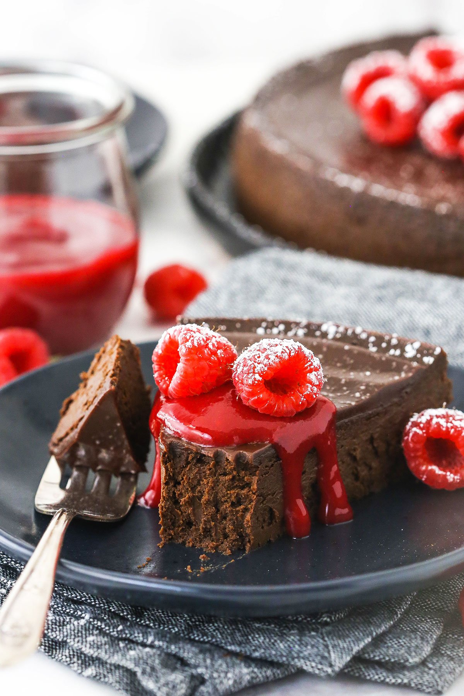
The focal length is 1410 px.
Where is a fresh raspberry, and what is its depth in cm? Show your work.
Pixel: (278, 376)
Endpoints: (232, 372), (323, 381)
Size in pixels = sqrt((323 - 232)^2 + (381 - 372)^2) = 91 px
Actual size ≈ 2.1 cm
Distance from the camera = focal length * actual size / size in pixels = 1410 * 2.1 / 91 = 32.5 cm
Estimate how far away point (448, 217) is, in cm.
48.3
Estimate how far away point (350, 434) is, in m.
0.34
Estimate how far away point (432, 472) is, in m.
0.35
